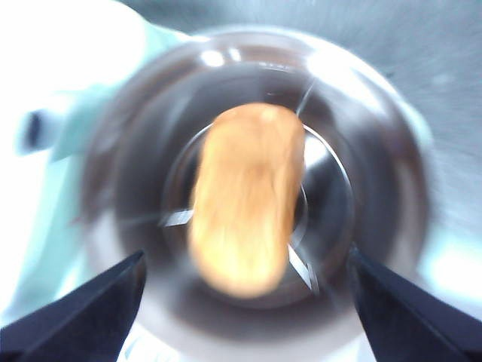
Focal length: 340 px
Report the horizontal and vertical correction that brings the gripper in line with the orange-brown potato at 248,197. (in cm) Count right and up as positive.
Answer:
[0.0, 1.1]
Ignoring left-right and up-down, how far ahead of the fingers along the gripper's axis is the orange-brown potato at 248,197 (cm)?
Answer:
3.2
